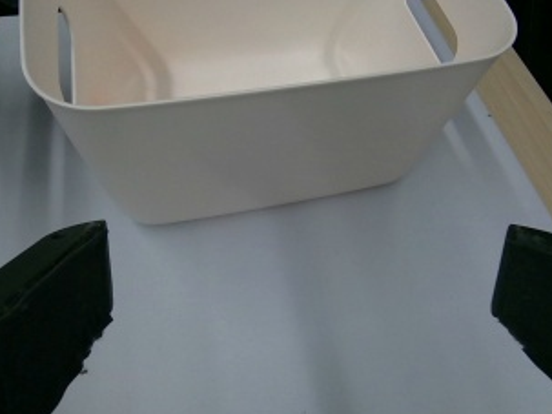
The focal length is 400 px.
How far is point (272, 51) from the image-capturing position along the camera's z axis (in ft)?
1.269

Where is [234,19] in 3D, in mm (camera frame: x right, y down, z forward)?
(-38, -169, 353)

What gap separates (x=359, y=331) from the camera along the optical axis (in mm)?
285

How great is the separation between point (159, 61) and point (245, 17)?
88mm

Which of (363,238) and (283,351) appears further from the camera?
(363,238)

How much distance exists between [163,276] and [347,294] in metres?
0.136

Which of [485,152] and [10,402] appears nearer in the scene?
[10,402]

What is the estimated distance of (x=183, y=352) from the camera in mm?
267

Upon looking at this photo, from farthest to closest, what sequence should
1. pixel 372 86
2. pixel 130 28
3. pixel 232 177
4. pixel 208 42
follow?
pixel 208 42 → pixel 130 28 → pixel 232 177 → pixel 372 86

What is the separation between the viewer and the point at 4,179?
311 millimetres

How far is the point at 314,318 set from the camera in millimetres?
286

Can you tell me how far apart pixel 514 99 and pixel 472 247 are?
20.5cm

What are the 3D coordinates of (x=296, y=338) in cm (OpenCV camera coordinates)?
(1.4, 9.2, 27.9)

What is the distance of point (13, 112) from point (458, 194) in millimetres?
396

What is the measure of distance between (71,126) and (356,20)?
0.946 feet

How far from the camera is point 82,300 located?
75 millimetres

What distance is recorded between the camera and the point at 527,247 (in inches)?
2.94

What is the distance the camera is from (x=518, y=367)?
28.4 centimetres

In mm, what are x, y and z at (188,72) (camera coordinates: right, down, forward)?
(-83, -129, 373)

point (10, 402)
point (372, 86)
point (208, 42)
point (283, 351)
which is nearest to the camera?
point (10, 402)

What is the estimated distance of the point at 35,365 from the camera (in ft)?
0.205

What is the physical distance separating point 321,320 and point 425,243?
0.107m

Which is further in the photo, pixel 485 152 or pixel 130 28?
pixel 485 152
